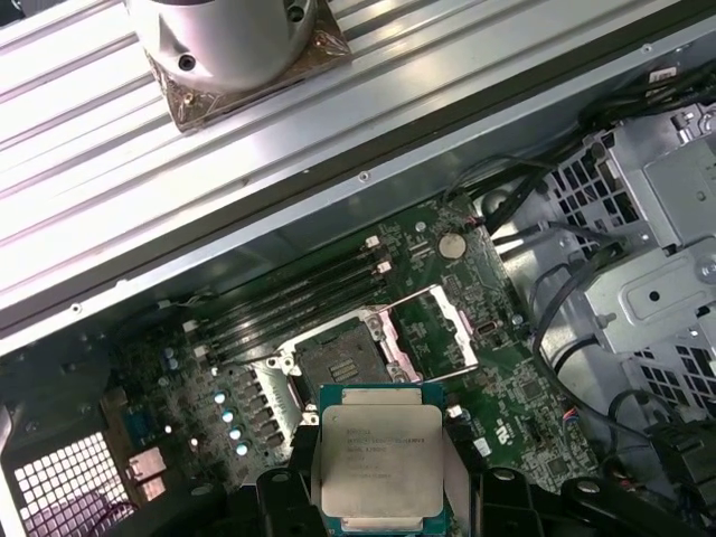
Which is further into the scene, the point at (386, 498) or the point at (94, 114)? Of the two, the point at (386, 498) and the point at (94, 114), the farther is the point at (94, 114).
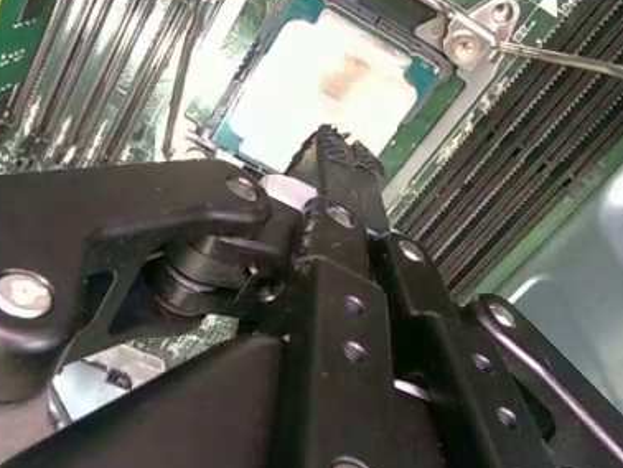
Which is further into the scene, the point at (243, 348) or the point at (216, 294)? Of the two, the point at (243, 348) and the point at (216, 294), the farther is the point at (216, 294).
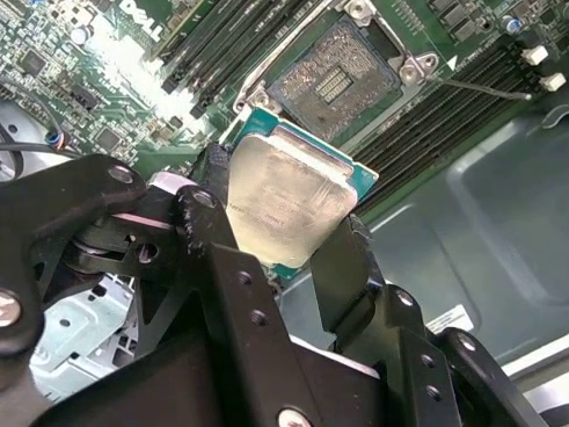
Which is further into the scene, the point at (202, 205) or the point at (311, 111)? Of the two, the point at (202, 205) and the point at (311, 111), the farther is the point at (311, 111).
